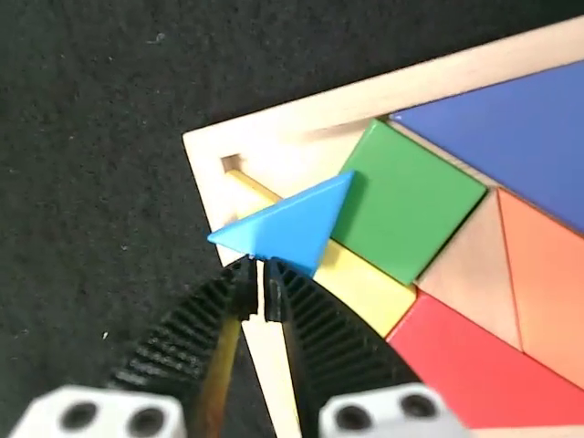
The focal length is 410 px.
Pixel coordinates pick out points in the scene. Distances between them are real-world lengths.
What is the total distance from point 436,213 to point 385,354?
50mm

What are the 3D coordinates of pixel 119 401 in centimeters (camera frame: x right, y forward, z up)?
(-3.0, 7.5, -3.4)

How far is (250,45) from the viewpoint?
131mm

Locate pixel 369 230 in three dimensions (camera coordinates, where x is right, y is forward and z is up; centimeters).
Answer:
(2.6, 13.0, -0.5)

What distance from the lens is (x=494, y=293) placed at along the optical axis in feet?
0.420

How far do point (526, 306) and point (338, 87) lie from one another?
0.088 meters

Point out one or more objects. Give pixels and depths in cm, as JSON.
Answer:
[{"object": "green square", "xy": [411, 204], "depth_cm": 12.4}, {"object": "square wooden tray", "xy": [301, 115], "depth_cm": 12.6}, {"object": "blue triangle", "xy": [287, 227], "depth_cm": 12.5}]

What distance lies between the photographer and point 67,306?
181 millimetres

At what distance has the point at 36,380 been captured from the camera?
0.660ft

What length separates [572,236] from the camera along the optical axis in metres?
0.117

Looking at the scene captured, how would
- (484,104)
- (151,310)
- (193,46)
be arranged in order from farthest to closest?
(151,310), (193,46), (484,104)

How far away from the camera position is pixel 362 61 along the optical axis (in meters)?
0.124

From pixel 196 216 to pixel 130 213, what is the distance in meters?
0.028

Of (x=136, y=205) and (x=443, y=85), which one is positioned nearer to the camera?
(x=443, y=85)

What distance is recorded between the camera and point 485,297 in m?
0.129

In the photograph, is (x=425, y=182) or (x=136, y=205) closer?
(x=425, y=182)

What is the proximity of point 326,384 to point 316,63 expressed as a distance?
91 mm

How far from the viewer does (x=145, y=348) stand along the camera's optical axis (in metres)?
0.092
